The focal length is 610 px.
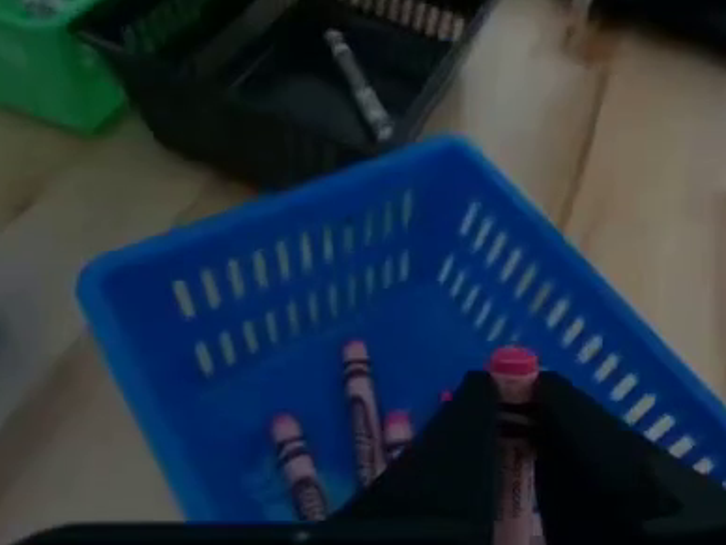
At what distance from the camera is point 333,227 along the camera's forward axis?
7.09 inches

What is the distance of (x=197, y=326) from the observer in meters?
0.175

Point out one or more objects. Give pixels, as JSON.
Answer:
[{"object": "red crayon", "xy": [508, 442]}]

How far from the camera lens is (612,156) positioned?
0.278 m

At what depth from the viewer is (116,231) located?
0.229 meters

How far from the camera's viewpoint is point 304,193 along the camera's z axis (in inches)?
6.67

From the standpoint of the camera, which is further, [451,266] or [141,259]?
[451,266]

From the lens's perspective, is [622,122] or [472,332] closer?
[472,332]

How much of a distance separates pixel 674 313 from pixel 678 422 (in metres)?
0.093

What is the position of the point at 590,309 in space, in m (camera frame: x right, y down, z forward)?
(0.062, 0.010, 0.160)

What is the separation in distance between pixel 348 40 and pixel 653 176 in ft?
0.534

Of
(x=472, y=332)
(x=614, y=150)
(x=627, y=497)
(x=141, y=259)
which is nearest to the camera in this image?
(x=627, y=497)

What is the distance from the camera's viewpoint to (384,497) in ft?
0.206

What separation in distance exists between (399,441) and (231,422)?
4.9 centimetres

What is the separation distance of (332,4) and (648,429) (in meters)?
0.260

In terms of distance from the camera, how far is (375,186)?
179 millimetres

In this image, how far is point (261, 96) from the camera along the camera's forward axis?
0.919 ft

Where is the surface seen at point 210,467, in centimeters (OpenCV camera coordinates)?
(-4.1, 5.4, 17.4)
